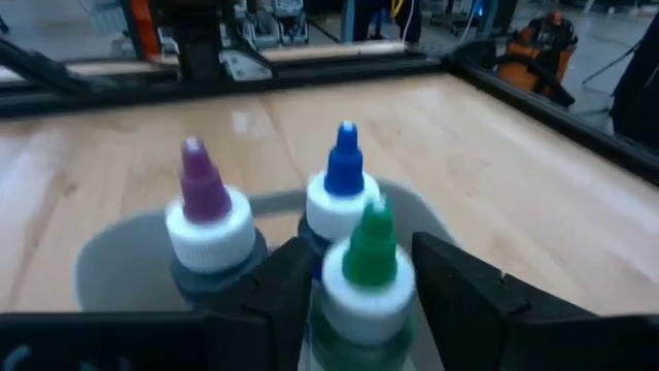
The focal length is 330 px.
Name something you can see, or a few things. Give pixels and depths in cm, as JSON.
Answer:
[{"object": "green-tipped bottle", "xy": [368, 270], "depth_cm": 8.6}, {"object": "blue-tipped bottle", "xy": [342, 191], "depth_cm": 11.6}, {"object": "purple-tipped bottle", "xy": [207, 221], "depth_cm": 10.4}]

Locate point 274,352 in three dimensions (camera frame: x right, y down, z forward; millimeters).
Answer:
(-10, 31, 62)

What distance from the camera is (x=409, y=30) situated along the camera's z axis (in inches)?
86.14

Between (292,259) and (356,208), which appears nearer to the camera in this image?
(292,259)

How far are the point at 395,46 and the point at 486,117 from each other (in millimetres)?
264

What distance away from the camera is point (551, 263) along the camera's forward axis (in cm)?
22.7

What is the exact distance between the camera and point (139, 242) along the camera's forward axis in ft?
0.433

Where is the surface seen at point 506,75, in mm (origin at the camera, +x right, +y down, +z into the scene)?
(1303, -827, 2469)

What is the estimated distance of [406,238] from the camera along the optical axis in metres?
0.149

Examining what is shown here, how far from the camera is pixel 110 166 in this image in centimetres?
29.6

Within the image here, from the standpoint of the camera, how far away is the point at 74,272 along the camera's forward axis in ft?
0.371

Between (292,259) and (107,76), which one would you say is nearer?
(292,259)

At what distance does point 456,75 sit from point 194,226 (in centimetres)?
50.4

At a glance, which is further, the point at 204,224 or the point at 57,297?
the point at 57,297

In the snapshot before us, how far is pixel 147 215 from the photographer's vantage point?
0.135 m

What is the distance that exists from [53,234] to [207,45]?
262 millimetres

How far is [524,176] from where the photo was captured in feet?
1.006

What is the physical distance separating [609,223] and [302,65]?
394 mm
